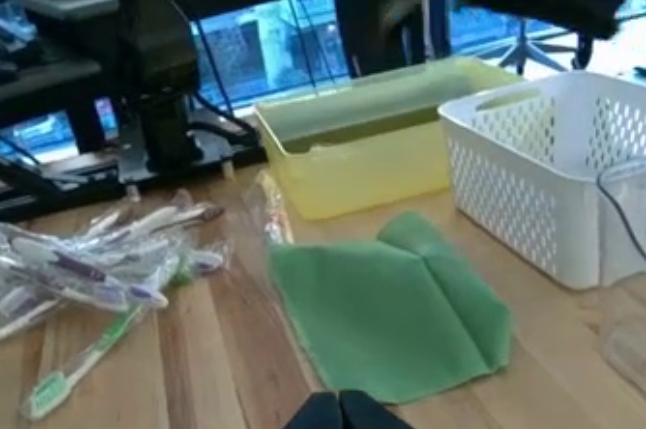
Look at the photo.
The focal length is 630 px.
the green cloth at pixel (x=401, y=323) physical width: 12.3 cm
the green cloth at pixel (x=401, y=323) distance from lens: 40.4 cm
